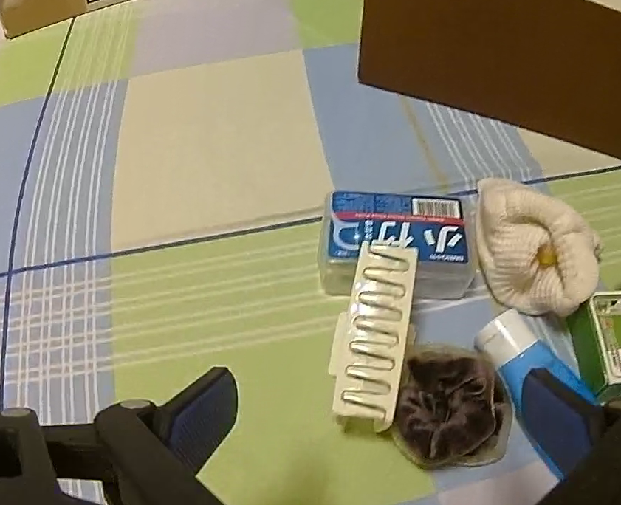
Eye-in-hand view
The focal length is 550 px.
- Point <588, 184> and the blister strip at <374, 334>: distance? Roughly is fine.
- Looks like 22 centimetres.
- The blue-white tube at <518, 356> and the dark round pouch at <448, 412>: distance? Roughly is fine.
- Looks like 5 centimetres.
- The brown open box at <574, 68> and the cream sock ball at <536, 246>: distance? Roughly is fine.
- Looks like 15 centimetres.
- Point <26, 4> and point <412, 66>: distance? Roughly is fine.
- Looks like 37 centimetres.
